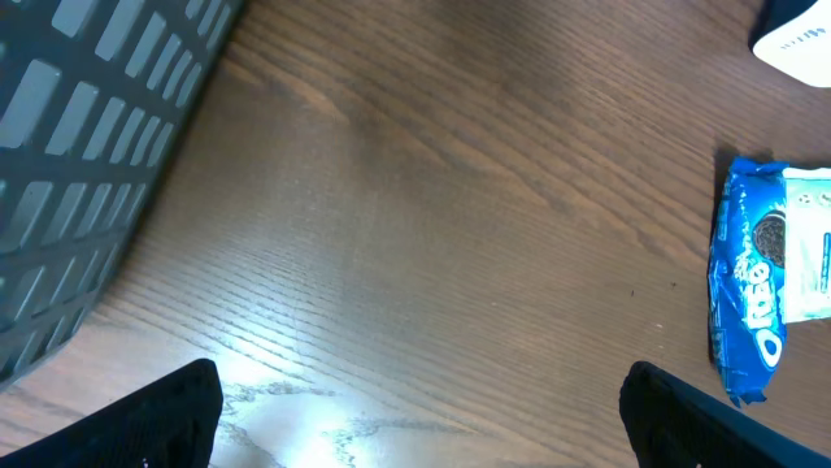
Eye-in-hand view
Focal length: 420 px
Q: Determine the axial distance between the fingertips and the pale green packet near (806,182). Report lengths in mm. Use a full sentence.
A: Ignoring sideways offset, the pale green packet near (806,182) is ahead of the fingertips along the approach axis by 257 mm.
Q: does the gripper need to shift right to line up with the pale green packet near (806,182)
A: Yes.
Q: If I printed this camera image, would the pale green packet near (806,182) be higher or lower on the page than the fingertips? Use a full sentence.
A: The pale green packet near (806,182) is higher in the camera image.
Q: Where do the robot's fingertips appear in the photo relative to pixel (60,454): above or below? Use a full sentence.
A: The robot's fingertips appear above pixel (60,454) in the photo.
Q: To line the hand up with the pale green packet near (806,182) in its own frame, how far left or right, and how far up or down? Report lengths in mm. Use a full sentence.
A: The gripper should go 319 mm to the right and 40 mm down.
